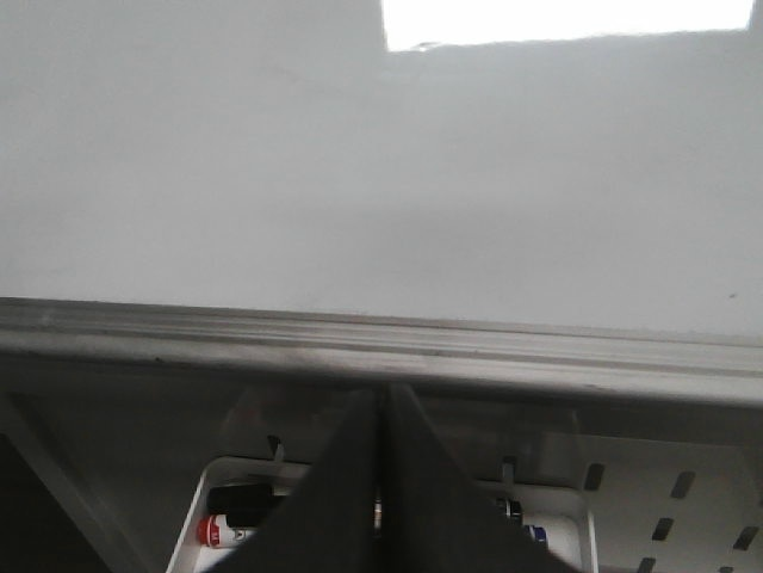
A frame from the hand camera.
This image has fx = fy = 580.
**Suppose the image is mirrored across its horizontal midline. Is the white tray near (x=197, y=506) then right or left of centre?**
left

**Scanning the photo from its left edge to its right, does the centre come before or after the white tray near (x=197, y=506)?**
after

**If the rail near (x=180, y=334) were pushed a little toward the left edge of the frame, would it get farther from the centre?**
yes

